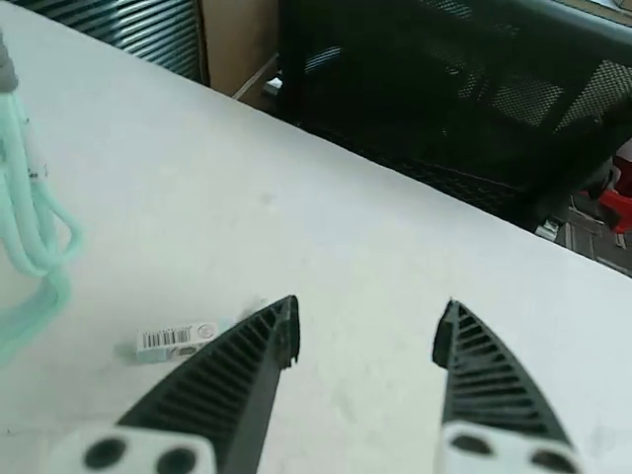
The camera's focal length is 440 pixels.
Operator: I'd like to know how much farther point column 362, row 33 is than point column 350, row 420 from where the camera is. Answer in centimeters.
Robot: 22.7 centimeters.
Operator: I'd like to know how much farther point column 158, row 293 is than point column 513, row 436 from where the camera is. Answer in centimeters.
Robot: 23.6 centimeters.
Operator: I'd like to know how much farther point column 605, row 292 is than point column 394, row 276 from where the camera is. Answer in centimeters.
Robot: 6.7 centimeters.
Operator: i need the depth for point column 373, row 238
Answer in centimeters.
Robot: 42.1 centimeters.
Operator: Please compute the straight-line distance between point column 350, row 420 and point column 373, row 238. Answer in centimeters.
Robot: 17.1 centimeters.
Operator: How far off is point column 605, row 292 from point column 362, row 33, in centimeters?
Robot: 39.7 centimeters.
